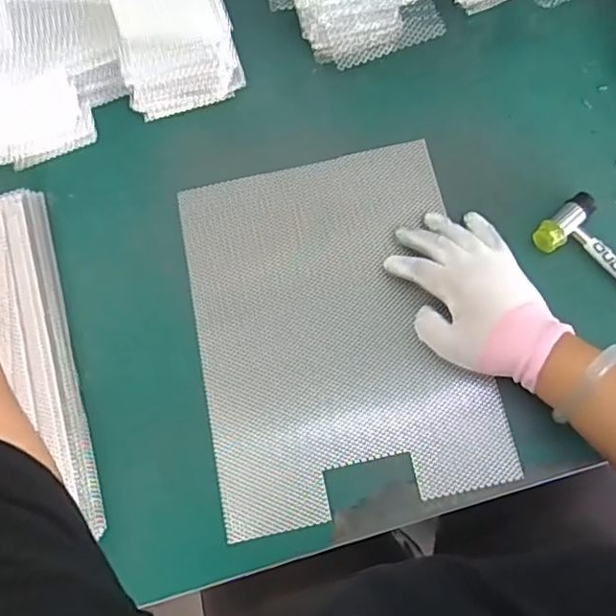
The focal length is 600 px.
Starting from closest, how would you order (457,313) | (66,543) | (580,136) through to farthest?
(66,543) < (457,313) < (580,136)

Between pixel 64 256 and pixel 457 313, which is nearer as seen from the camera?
pixel 457 313

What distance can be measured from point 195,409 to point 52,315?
0.516ft

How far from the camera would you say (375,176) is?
1.912 ft

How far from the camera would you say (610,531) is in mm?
589

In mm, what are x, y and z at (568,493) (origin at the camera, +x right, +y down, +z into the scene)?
(282, 201, 626)

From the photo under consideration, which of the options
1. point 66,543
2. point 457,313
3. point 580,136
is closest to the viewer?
point 66,543

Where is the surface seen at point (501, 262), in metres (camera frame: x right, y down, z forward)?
(0.167, -0.039, 0.506)

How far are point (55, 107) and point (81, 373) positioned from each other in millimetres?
271

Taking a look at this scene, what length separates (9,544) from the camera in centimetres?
25.1

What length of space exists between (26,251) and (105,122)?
0.161 m

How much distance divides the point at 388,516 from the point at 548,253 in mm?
273

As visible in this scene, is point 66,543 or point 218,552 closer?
point 66,543

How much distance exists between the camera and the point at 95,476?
1.699 ft

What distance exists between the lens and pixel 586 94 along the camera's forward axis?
58.0cm

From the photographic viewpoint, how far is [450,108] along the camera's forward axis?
0.611m

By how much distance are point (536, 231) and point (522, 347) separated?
0.128 metres

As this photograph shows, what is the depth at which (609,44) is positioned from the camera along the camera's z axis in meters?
0.593

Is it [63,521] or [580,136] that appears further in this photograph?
[580,136]

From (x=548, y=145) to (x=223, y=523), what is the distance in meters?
0.462

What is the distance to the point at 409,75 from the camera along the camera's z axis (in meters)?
0.628

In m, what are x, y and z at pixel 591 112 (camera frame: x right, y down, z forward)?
(0.278, -0.191, 0.574)

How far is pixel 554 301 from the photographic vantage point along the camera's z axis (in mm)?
551
